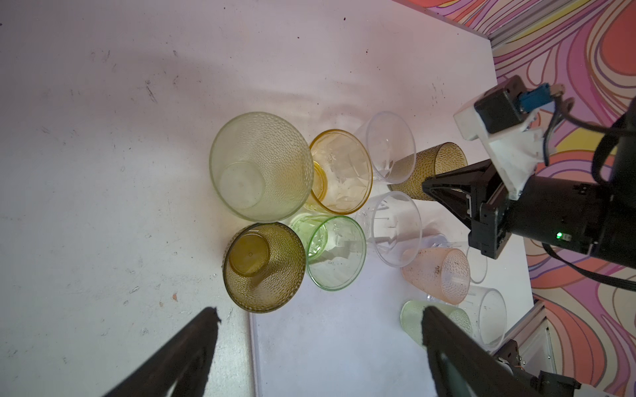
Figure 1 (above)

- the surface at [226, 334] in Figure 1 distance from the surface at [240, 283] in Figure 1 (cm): 6.2
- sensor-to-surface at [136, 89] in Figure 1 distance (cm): 22.3
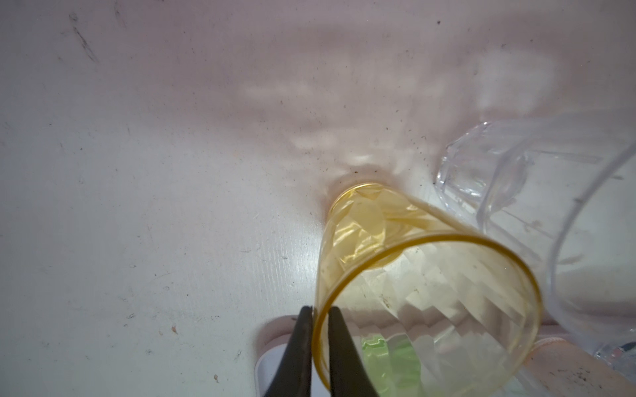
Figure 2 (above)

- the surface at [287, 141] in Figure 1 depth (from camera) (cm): 19.2
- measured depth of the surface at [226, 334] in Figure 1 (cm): 24.4
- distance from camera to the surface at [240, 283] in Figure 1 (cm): 23.0
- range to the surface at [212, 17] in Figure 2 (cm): 12.1
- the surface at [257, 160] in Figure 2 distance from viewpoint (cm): 14.5
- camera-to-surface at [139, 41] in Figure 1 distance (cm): 22.7
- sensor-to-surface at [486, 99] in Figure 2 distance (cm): 13.9
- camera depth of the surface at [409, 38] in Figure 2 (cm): 12.7
